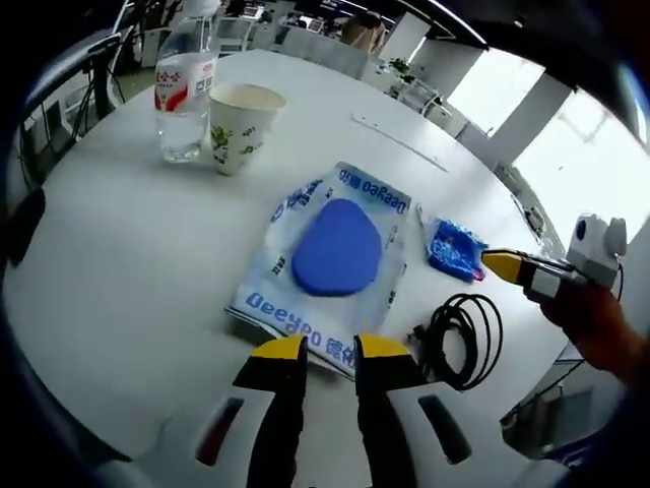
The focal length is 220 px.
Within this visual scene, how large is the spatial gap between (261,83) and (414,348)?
546 millimetres

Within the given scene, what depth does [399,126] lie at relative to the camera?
530 millimetres

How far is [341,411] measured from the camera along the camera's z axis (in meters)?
0.120

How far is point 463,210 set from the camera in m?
0.395

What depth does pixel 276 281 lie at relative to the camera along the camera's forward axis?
150 millimetres

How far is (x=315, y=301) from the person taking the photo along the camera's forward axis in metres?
0.159

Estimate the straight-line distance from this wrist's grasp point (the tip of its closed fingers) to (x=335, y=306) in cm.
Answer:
4.2

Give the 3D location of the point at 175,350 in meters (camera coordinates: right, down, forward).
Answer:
(-0.102, 0.071, 0.099)

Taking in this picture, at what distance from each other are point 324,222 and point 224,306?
0.373ft

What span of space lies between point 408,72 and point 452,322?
12.777ft

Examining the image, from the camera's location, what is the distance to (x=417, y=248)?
0.827 ft

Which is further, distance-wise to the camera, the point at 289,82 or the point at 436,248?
the point at 289,82

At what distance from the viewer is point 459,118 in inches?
111.16

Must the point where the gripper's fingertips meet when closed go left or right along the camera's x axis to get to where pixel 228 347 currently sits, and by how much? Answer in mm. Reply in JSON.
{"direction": "left", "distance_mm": 66}

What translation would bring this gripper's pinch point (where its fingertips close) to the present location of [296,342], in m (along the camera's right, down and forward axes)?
(-0.016, 0.002, -0.021)

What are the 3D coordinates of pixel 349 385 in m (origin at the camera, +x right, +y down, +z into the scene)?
(0.014, 0.107, 0.134)

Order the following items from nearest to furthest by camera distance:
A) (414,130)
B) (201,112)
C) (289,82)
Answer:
(201,112)
(289,82)
(414,130)

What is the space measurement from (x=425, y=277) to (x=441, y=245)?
0.062 metres

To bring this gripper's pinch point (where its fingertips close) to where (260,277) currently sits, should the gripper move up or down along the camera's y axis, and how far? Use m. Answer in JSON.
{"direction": "up", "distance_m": 0.026}

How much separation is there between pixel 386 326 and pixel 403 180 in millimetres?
252

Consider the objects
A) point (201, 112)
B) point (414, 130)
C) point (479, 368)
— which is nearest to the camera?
point (201, 112)

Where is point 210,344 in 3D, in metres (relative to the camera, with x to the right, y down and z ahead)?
(-0.079, 0.067, 0.113)

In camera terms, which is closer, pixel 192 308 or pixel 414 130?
pixel 192 308

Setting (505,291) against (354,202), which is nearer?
(354,202)

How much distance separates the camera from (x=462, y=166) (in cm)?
64.1

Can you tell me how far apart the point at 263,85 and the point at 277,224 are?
0.391 metres

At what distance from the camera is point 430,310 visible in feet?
0.674
